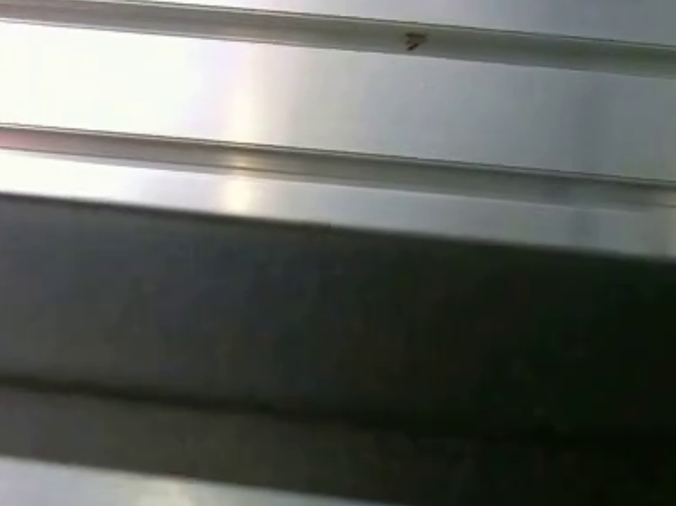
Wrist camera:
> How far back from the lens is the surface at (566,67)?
0.210 meters
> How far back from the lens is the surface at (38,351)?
0.194 meters
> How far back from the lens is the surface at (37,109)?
0.221 meters
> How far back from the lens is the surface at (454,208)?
0.210 meters
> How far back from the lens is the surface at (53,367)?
0.193 meters
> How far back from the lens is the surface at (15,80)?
0.222 meters
